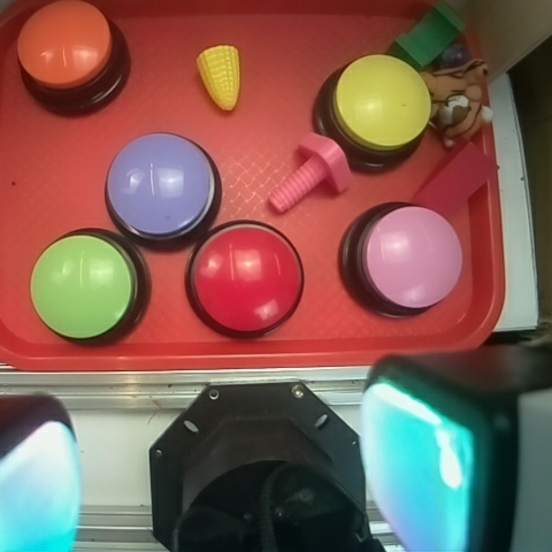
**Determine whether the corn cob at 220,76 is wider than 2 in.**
no

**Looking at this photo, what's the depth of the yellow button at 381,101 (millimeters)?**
263

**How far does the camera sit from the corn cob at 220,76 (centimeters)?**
27.6

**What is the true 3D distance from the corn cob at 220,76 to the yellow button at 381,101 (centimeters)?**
11.8

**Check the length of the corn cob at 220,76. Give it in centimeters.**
4.1

